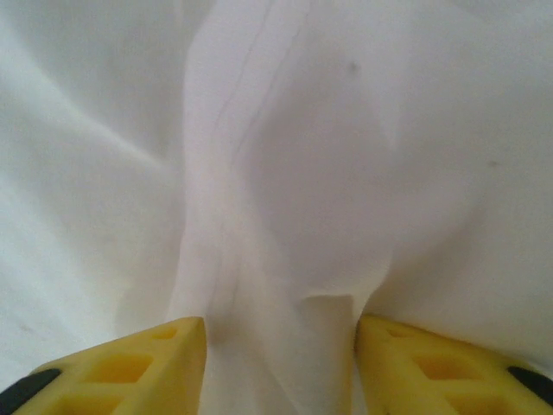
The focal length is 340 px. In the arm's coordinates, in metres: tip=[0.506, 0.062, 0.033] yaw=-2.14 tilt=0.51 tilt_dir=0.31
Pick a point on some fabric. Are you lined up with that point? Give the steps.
Fabric: pixel (277, 169)
Spot straight below the gripper: (289, 322)
Gap right in the image ≈ -0.006 m
Gap up in the image ≈ 0.045 m
Image right, in the arm's axes = (cos(yaw), sin(yaw)) = (cos(-2.14), sin(-2.14)) = (-0.539, -0.842)
Image up, in the arm's axes = (-sin(yaw), cos(yaw)) = (0.842, -0.539)
Move = gap right × image right + gap up × image up = -0.006 × (-0.539, -0.842) + 0.045 × (0.842, -0.539) = (0.041, -0.019) m
Goal = tip + move = (0.506, 0.062) + (0.041, -0.019) = (0.547, 0.043) m
Distance to move = √(0.041² + (-0.019)²) = 0.045 m
Lined up (within 0.02 m)? 0.045 ≥ 0.02, so no
